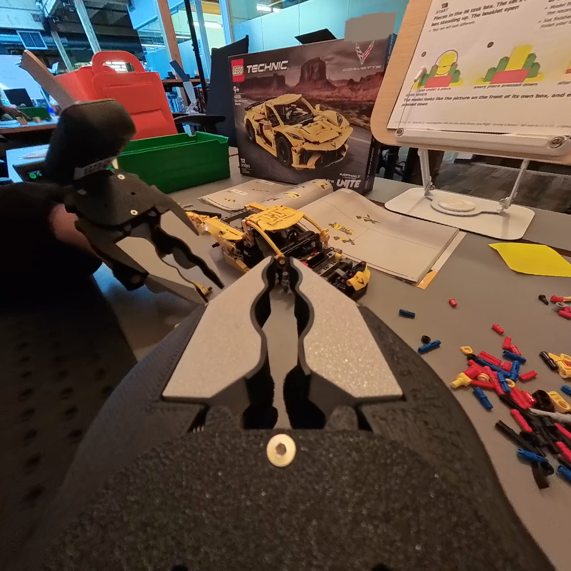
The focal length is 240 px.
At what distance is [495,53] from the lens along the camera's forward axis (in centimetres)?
31.6

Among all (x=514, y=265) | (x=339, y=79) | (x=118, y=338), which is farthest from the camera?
(x=339, y=79)

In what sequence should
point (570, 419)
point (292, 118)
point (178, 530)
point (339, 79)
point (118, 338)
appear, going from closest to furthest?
1. point (178, 530)
2. point (570, 419)
3. point (118, 338)
4. point (339, 79)
5. point (292, 118)

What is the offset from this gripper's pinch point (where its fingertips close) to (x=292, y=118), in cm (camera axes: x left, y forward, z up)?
(-1.7, 39.5, 36.7)

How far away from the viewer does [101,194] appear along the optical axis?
22.8 centimetres

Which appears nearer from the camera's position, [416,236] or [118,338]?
[118,338]

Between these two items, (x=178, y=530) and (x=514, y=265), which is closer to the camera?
(x=178, y=530)

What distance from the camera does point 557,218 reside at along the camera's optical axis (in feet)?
1.380

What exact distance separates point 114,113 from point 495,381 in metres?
0.363

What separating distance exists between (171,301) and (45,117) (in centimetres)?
352.6

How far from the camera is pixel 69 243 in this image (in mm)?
260

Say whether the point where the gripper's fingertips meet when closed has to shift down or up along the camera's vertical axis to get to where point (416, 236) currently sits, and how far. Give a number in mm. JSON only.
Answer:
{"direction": "up", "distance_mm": 66}

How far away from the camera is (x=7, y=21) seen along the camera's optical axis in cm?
420.2

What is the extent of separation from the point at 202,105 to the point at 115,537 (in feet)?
12.720

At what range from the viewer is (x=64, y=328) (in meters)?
0.243

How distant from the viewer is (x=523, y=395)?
0.615 feet

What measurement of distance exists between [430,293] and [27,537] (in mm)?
374

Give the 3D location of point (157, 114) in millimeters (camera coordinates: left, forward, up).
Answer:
(532, 993, 711)

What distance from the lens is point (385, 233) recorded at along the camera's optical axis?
40.8 centimetres

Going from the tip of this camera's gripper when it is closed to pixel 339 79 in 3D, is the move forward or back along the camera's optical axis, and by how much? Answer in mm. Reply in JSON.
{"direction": "forward", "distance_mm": 309}

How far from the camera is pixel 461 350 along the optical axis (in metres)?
0.226

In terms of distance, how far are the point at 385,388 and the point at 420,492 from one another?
2.4cm

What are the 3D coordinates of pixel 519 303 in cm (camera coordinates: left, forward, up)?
(-26.5, 27.0, -2.0)

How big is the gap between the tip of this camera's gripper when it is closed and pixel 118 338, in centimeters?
20.0

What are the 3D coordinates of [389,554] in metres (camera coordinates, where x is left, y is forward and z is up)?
(-0.016, 0.038, -0.042)

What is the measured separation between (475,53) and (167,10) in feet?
19.603

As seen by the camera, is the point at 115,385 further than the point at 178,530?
Yes
